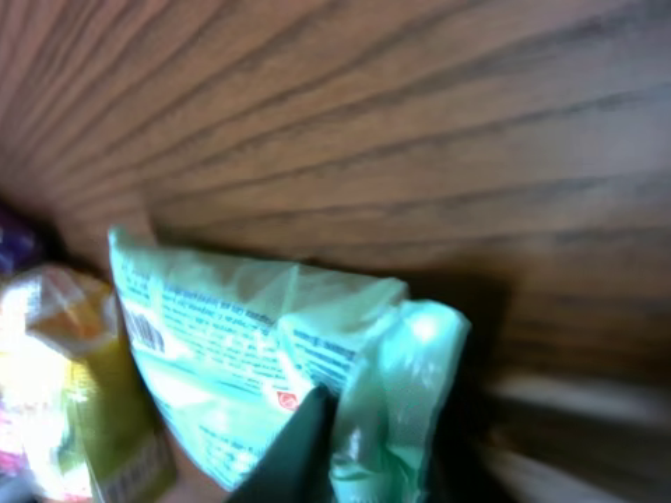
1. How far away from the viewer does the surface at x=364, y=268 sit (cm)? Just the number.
9.7
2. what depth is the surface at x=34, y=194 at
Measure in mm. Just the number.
243
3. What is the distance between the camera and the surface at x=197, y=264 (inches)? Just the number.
5.1
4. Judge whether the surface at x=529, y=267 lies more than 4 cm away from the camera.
yes
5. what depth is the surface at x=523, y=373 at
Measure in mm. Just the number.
78
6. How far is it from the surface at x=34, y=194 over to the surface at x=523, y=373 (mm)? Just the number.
254
